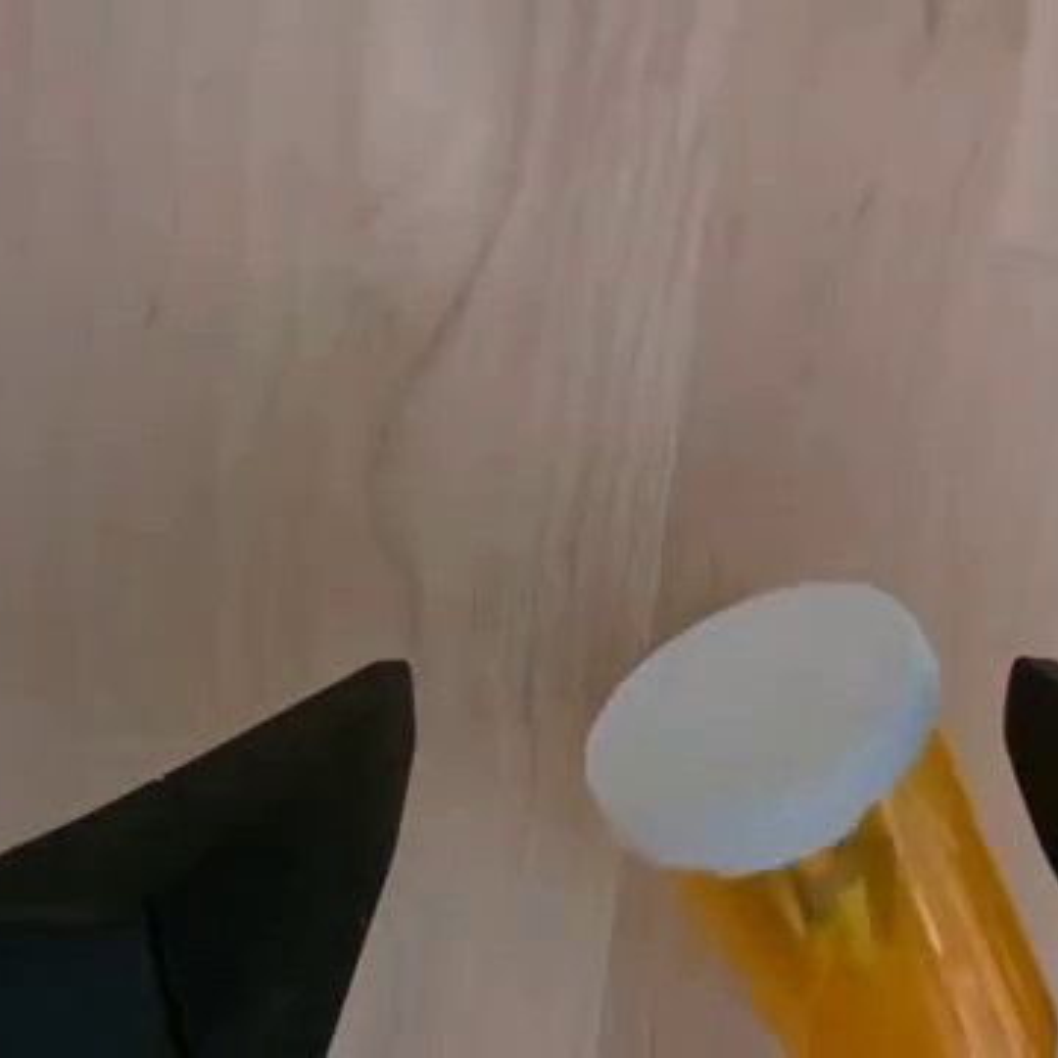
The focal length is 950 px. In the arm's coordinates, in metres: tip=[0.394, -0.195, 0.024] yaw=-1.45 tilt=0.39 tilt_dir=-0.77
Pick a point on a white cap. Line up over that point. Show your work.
White cap: at (765, 724)
Where the gripper would land: (663, 660)
Gap right in the picture ~ 0.007 m
Gap up in the picture ~ -0.005 m
Picture right, in the arm's axes = (cos(yaw), sin(yaw)) = (cos(-1.45), sin(-1.45)) = (0.121, -0.993)
Picture up, in the arm's axes = (-sin(yaw), cos(yaw)) = (0.993, 0.121)
Move = gap right * picture right + gap up * picture up = 0.007 * (0.121, -0.993) + (-0.005) * (0.993, 0.121) = (-0.004, -0.008) m
New position = tip + move = (0.394, -0.195) + (-0.004, -0.008) = (0.390, -0.203) m
Length of the move = sqrt((-0.004)**2 + (-0.008)**2) = 0.009 m
Already lined up (within 0.02 m)? 0.009 < 0.02, so yes
